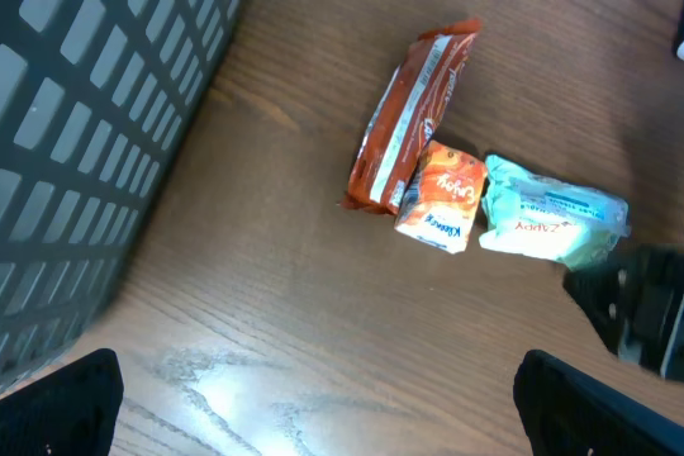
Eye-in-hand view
**If the image is cropped to the columns between its right edge and the pale teal pouch's center, is the orange-red wrapper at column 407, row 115's center inside the crop?
Options: yes | no**
no

**If we keep only the pixel columns to the right of the orange packet at column 443, row 194's center, is the pale teal pouch's center kept?
Options: yes | no**
yes

